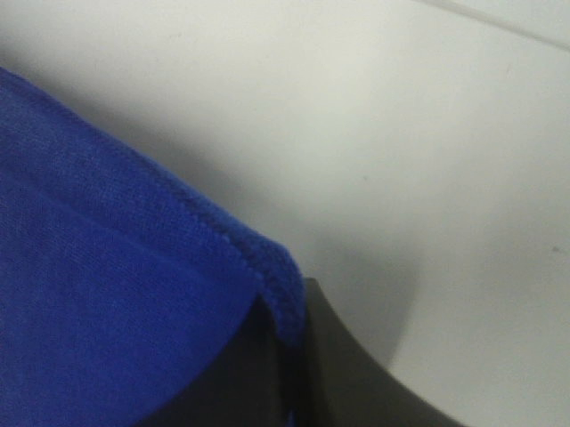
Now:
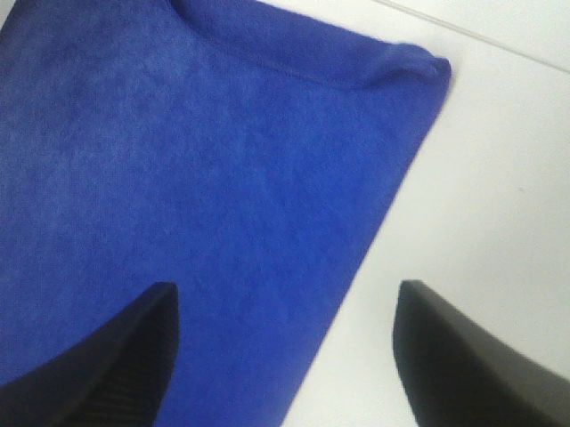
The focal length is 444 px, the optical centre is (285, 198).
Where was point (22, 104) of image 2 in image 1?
out of view
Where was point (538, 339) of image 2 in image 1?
out of view
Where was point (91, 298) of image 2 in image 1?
out of view
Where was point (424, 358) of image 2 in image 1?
on the gripper
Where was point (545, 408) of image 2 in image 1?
on the gripper
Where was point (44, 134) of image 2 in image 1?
out of view
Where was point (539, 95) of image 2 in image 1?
[555, 98]
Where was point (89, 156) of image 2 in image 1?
out of view
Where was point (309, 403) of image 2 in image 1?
out of view
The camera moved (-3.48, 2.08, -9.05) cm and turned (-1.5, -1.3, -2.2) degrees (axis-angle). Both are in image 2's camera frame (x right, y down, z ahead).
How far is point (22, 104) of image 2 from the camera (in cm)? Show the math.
In image 1: out of view, so can't triangulate
Depth by eye ≈ 35.3 cm
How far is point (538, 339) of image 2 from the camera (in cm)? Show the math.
In image 1: out of view, so can't triangulate
Depth by eye ≈ 27.9 cm
